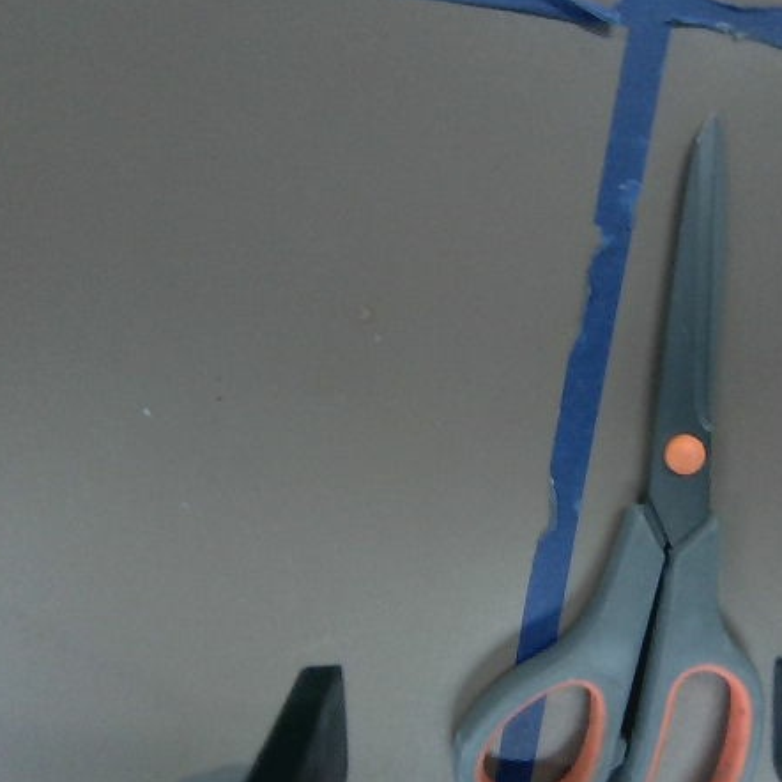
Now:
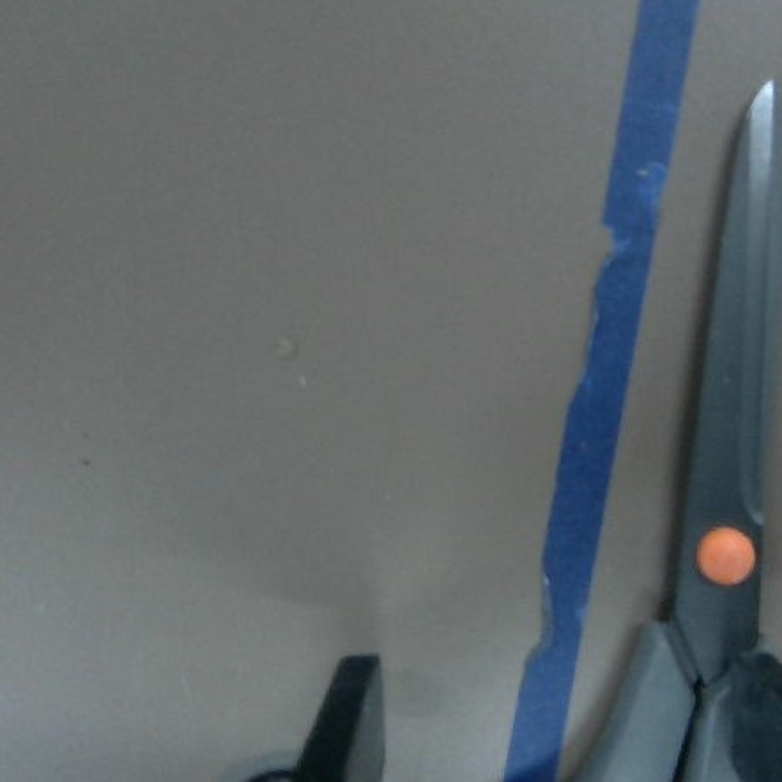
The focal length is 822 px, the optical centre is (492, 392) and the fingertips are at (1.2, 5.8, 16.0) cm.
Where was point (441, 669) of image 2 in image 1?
[476, 547]
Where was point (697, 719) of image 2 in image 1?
[667, 571]
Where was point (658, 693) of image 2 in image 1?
[637, 556]
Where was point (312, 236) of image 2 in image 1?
[385, 234]
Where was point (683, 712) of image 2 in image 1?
[656, 567]
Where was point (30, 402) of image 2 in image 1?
[177, 355]
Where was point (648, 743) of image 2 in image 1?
[630, 594]
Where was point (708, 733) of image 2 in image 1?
[674, 581]
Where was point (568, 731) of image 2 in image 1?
[569, 589]
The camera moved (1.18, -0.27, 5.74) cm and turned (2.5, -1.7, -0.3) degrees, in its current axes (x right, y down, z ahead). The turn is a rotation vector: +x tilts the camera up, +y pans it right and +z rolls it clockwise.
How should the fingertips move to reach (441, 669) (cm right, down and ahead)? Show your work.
Match in image 1: (476, 547)
Lens distortion: small
Corrected for the turn = (476, 547) rotated by (-2.5, 1.7, 0.3) degrees = (499, 584)
Disparity in y = 584 − 669 = -85 px
Pixels from centre = 584 − 392 = 192 px
Depth = (focal length × move down − pixels from centre × move ahead) ÷ disparity = (822 × (-0.27) − 192 × 5.74) ÷ (-85) = (-221.94 − 1102.08) ÷ (-85) = -1324.02 ÷ (-85) = 15.6 cm
Right of the camera = (x − centre x) × depth ÷ focal length = (441 − 492) × 15.6 ÷ 822 = -1.0 cm
Down from the camera = (y − centre y) × depth ÷ focal length = (669 − 392) × 15.6 ÷ 822 = 5.3 cm
From the fingertips = (right, down, depth) − fingertips = (-1.0, 5.3, 15.6) − (1.2, 5.8, 16.0) = (-2.2, -0.5, -0.4) cm
Would the fingertips close on that exact spot? maybe
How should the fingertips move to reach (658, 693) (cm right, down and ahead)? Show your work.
Match in image 1: (637, 556)
Lens distortion: small
Corrected for the turn = (637, 556) rotated by (-2.5, 1.7, 0.3) degrees = (663, 596)
Disparity in y = 596 − 693 = -97 px
Pixels from centre = 596 − 392 = 204 px
Depth = (focal length × move down − pixels from centre × move ahead) ÷ disparity = (822 × (-0.27) − 204 × 5.74) ÷ (-97) = (-221.94 − 1170.96) ÷ (-97) = -1392.9 ÷ (-97) = 14.4 cm
Right of the camera = (x − centre x) × depth ÷ focal length = (658 − 492) × 14.4 ÷ 822 = 2.9 cm
Down from the camera = (y − centre y) × depth ÷ focal length = (693 − 392) × 14.4 ÷ 822 = 5.3 cm
From the fingertips = (right, down, depth) − fingertips = (2.9, 5.3, 14.4) − (1.2, 5.8, 16.0) = (1.7, -0.5, -1.6) cm
Would the fingertips close on that exact spot? yes
